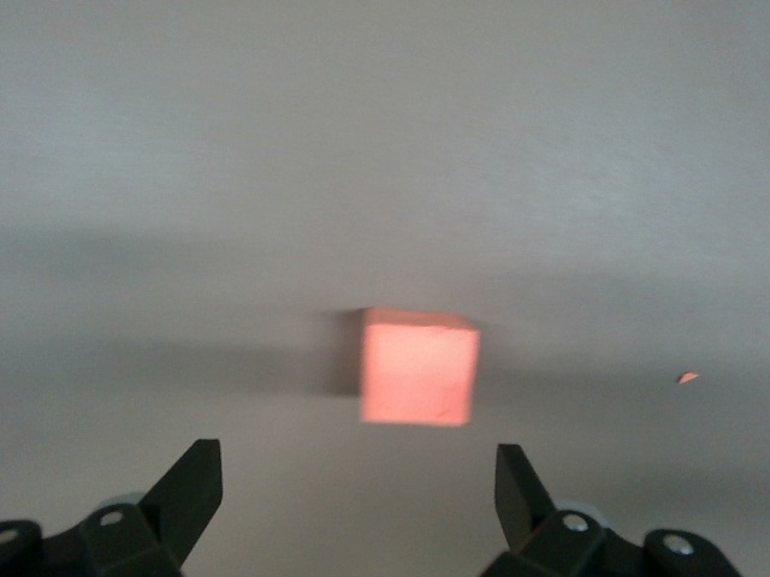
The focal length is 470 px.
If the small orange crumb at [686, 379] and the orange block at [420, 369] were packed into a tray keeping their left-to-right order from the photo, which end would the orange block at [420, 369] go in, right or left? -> left
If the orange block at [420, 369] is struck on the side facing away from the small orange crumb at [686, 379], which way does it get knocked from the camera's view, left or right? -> right
